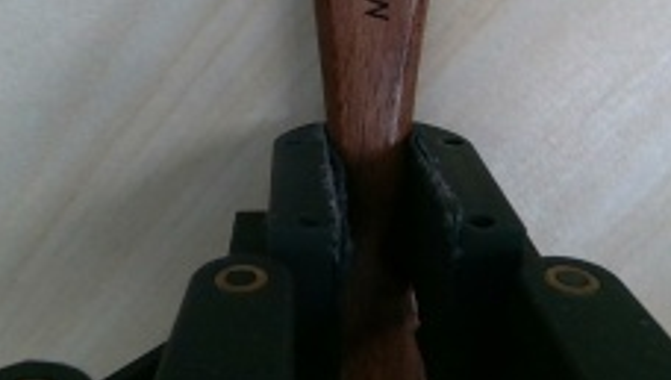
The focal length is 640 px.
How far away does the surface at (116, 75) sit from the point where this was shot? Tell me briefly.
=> The camera depth at the surface at (116, 75) is 106 mm.
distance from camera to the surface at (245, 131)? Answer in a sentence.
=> The camera is separated from the surface at (245, 131) by 109 mm.
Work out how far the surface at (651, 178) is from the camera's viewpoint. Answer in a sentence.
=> The surface at (651, 178) appears at a camera distance of 116 mm.
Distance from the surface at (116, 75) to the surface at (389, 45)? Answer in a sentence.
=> The distance of the surface at (389, 45) from the surface at (116, 75) is about 50 mm.
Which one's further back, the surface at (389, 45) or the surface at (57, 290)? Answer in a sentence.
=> Ranking the surface at (389, 45) and the surface at (57, 290) by depth, the farther comes out as the surface at (57, 290).
